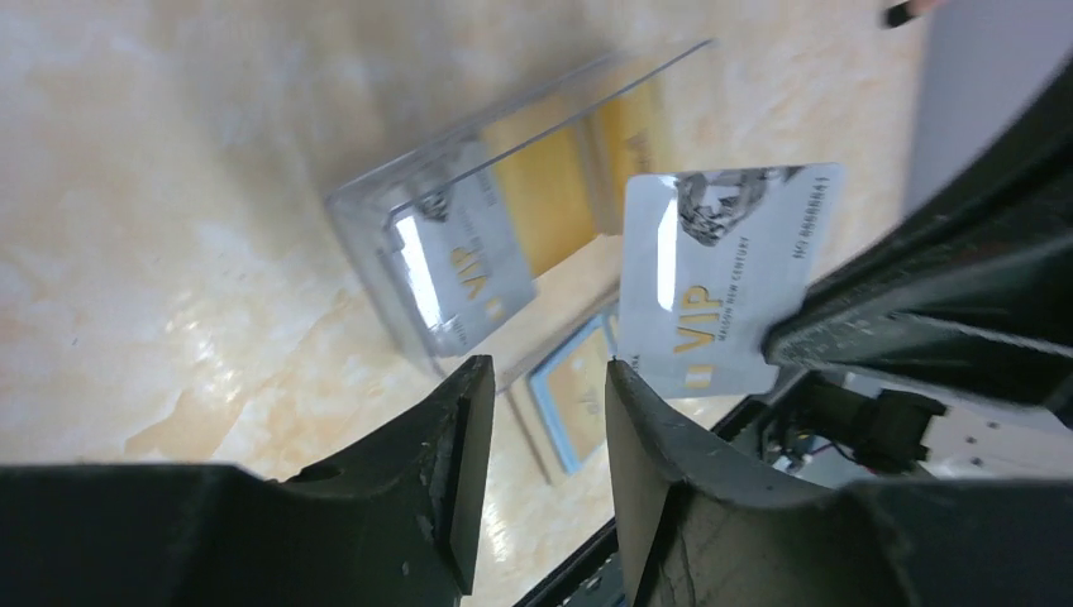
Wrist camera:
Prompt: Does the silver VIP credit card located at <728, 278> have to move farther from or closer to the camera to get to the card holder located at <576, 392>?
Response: farther

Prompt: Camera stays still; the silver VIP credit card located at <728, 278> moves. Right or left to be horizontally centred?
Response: left

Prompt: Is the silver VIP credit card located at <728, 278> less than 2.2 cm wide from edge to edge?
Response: no

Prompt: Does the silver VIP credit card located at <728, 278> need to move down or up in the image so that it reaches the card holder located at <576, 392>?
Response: down

